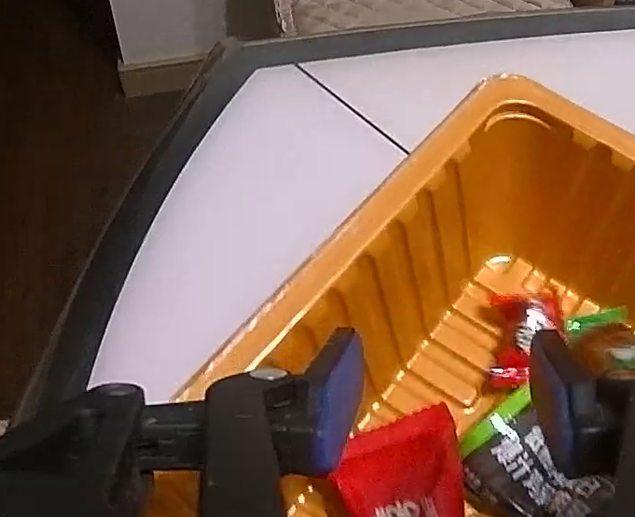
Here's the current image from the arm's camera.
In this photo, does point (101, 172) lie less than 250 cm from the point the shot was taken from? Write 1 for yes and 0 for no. 1
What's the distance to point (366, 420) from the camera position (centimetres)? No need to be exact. approx. 24 cm
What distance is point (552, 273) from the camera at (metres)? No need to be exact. approx. 0.27 m
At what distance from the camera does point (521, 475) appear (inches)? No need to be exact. approx. 8 in
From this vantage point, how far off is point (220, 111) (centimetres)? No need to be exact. approx. 33 cm
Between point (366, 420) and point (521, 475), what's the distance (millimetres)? approx. 59 mm
